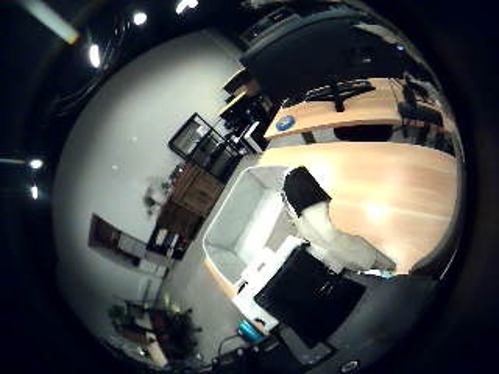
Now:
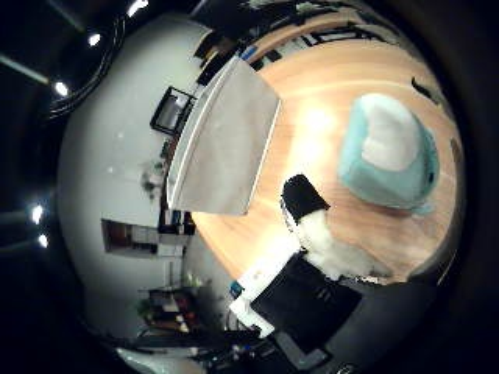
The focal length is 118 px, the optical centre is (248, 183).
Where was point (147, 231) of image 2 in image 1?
[135, 243]
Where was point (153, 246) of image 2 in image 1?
[136, 259]
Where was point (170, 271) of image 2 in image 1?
[147, 288]
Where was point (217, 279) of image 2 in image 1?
[199, 309]
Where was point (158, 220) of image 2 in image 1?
[149, 236]
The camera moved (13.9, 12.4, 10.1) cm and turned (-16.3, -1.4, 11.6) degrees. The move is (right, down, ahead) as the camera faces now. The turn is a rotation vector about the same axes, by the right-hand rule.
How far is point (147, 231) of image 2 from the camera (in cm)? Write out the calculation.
Same point in image 1: (135, 243)
Lens distortion: too large to triangulate
Depth by eye ≈ 196.5 cm
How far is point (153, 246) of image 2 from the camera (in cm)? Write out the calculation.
Same point in image 1: (136, 259)
Lens distortion: too large to triangulate
Depth by eye ≈ 225.6 cm
